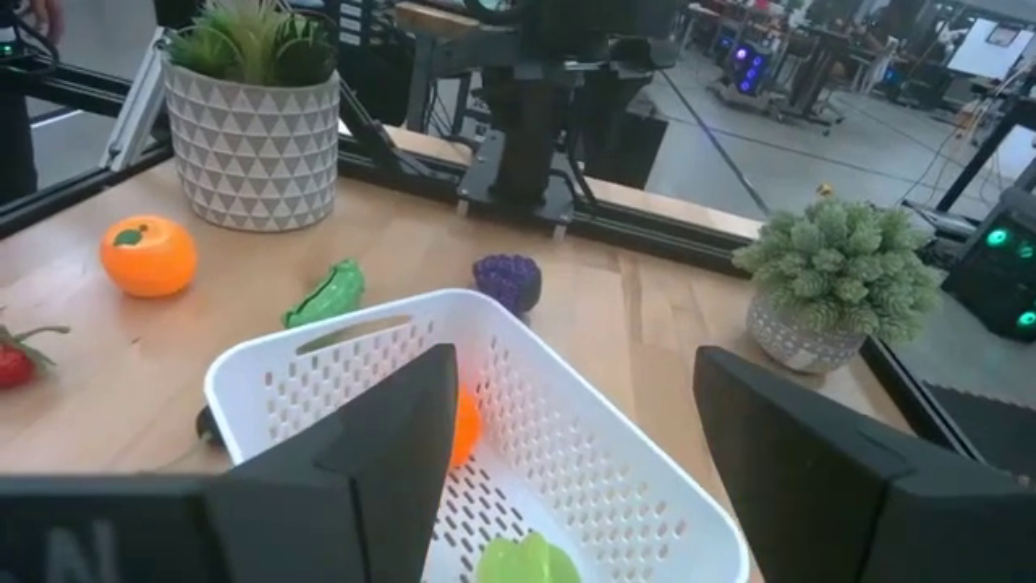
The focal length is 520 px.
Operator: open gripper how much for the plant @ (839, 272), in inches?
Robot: approx. 4.2in
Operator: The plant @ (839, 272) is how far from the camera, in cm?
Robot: approx. 40.1cm
